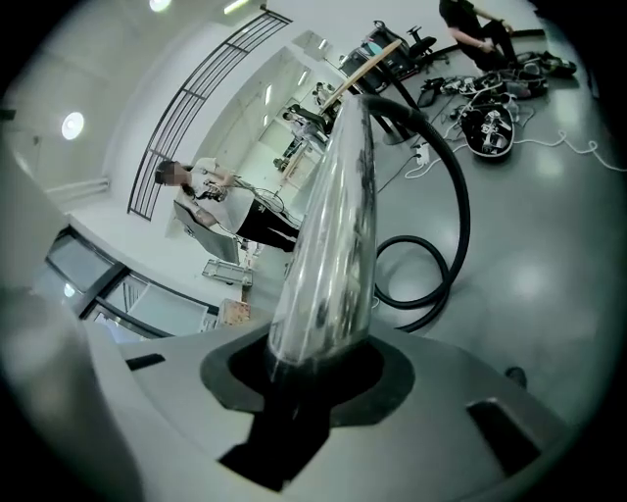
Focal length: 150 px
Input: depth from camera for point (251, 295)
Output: 289.4 centimetres
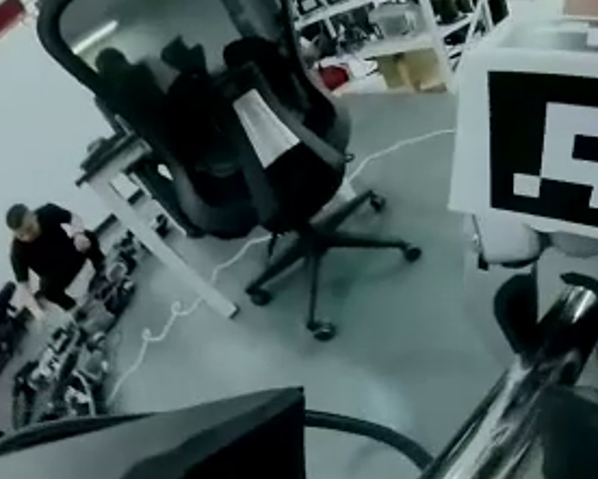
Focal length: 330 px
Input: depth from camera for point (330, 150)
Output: 82.7 centimetres
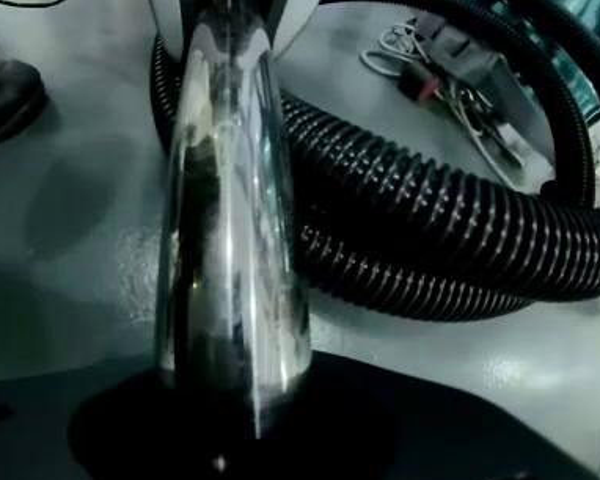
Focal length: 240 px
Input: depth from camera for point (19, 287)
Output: 8.7 centimetres
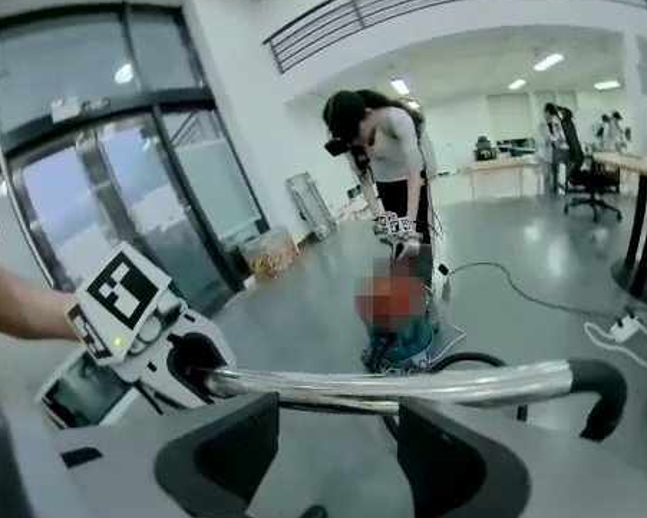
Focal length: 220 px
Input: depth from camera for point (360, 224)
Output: 368.4 centimetres
